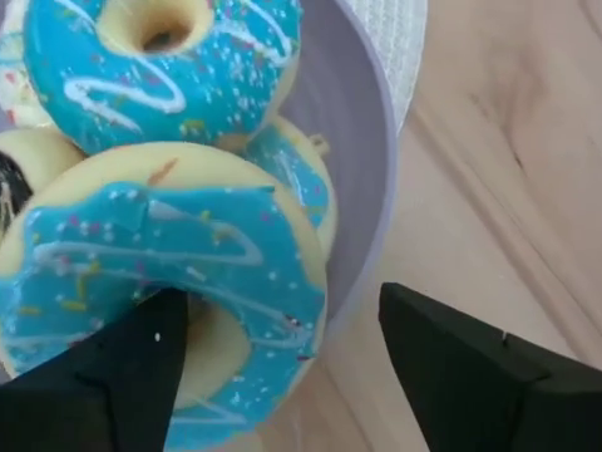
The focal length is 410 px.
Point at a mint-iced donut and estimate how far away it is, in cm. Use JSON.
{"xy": [164, 214], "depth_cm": 8.2}
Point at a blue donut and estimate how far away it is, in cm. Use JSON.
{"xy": [190, 94], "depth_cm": 10.4}
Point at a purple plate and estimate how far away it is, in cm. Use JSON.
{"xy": [337, 107], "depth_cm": 14.9}
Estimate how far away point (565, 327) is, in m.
0.136
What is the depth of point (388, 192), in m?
0.133
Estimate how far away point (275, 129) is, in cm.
13.3
